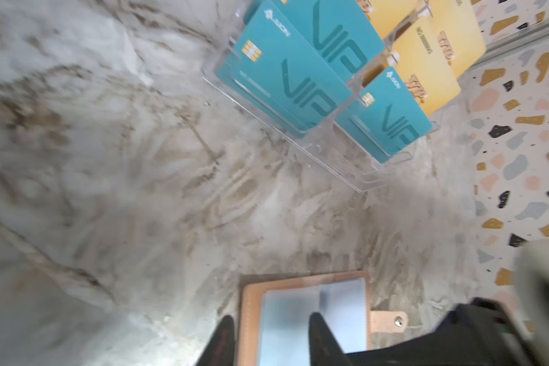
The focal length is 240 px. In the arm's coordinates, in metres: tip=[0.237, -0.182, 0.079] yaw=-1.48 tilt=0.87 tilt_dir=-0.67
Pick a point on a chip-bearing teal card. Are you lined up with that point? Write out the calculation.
Chip-bearing teal card: at (386, 120)
Where the gripper would land if lowered vertically: (196, 294)
Error right in the picture ≈ 0.146 m
Error up in the picture ≈ 0.126 m
Picture right, in the arm's axes = (cos(yaw), sin(yaw)) = (cos(-1.48), sin(-1.48)) = (0.091, -0.996)
Picture up, in the arm's axes = (-sin(yaw), cos(yaw)) = (0.996, 0.091)
Move = error right × picture right + error up × picture up = 0.146 × (0.091, -0.996) + 0.126 × (0.996, 0.091) = (0.139, -0.134) m
Target = tip + move = (0.237, -0.182) + (0.139, -0.134) = (0.376, -0.316) m
Distance to move = √(0.139² + (-0.134)²) = 0.193 m
Lined up (within 0.02 m)? 0.193 ≥ 0.02, so no
